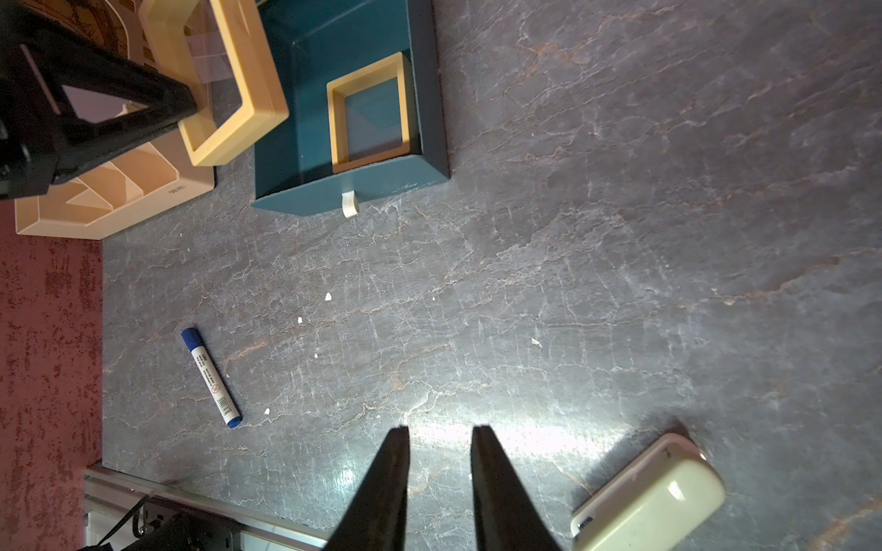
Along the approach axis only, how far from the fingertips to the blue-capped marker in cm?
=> 23.2 cm
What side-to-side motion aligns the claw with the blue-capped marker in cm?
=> Left 28.9 cm
